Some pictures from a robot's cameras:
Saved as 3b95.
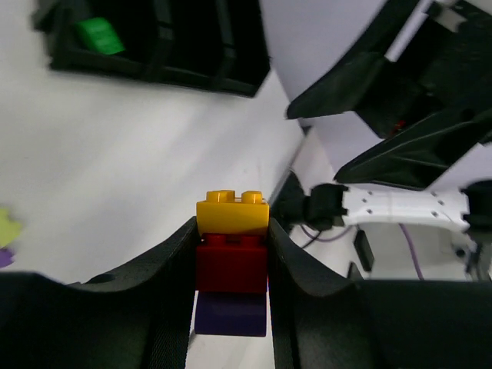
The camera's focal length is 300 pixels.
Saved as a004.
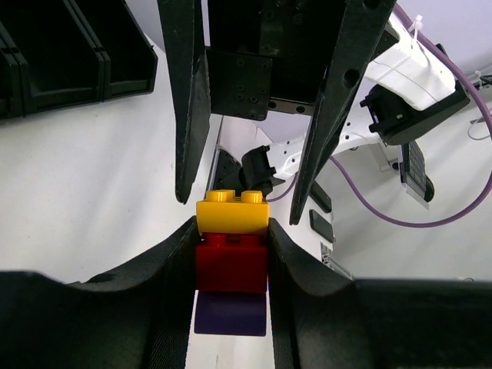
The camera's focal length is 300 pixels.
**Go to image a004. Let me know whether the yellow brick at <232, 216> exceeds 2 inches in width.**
no

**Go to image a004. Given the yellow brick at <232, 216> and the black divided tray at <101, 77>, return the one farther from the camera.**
the black divided tray

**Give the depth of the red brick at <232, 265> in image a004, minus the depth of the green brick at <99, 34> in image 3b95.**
-9.3 inches

